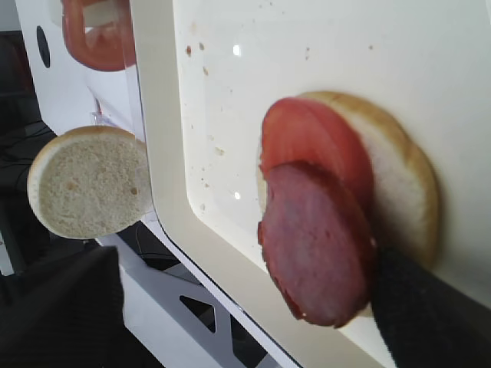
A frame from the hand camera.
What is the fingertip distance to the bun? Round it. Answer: The gap is 6 centimeters.
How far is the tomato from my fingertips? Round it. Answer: Estimated at 5 centimeters.
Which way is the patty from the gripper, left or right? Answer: right
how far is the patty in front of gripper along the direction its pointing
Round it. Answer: Close to 1 centimeter.
